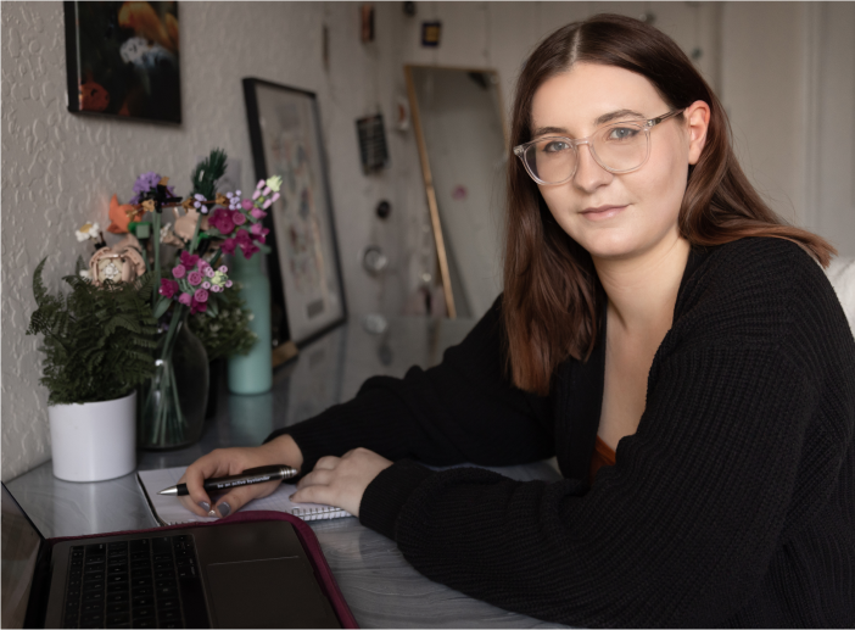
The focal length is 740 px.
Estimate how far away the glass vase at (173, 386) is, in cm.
118.7
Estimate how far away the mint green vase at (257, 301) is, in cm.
157.5
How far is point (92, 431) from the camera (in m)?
1.044
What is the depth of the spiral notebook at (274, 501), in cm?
96.2
